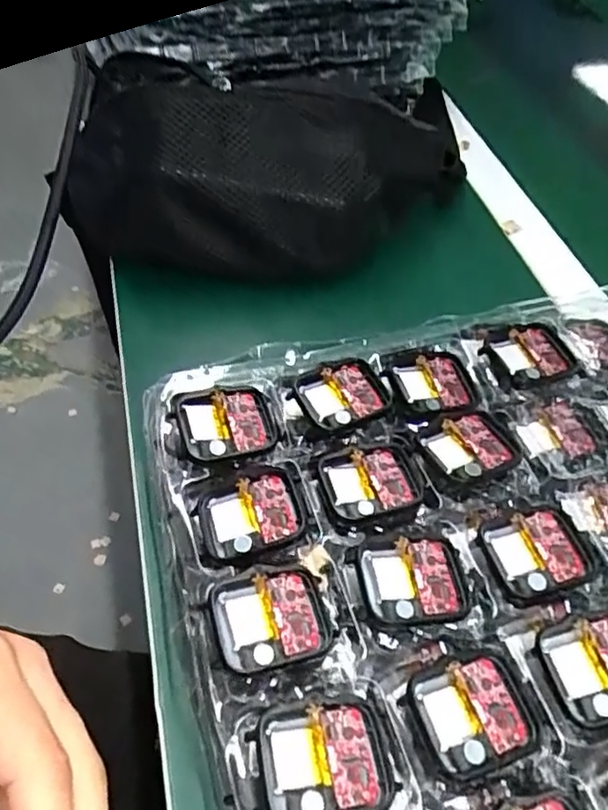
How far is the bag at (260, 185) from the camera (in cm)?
43.3
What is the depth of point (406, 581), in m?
0.248
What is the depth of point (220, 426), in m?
0.289
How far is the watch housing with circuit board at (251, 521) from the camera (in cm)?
26.9
